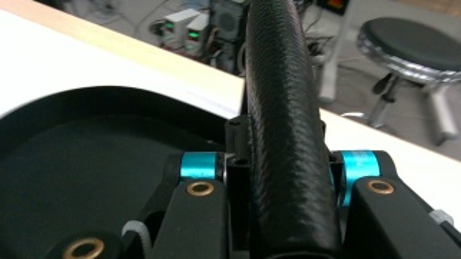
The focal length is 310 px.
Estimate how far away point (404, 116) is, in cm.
154.0
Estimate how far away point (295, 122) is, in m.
0.084
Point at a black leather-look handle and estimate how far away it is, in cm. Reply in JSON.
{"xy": [295, 235], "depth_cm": 6.5}
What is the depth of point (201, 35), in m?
1.483
